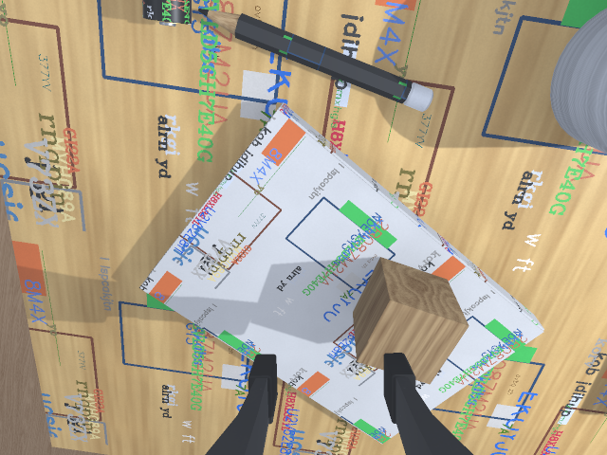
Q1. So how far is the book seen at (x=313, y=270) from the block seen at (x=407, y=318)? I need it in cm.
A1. about 5.4cm

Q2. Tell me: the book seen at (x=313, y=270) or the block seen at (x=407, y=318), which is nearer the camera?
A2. the block

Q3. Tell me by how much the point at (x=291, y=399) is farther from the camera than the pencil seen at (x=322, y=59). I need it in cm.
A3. about 9.7cm

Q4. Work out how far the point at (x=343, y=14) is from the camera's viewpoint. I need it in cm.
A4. about 16.8cm

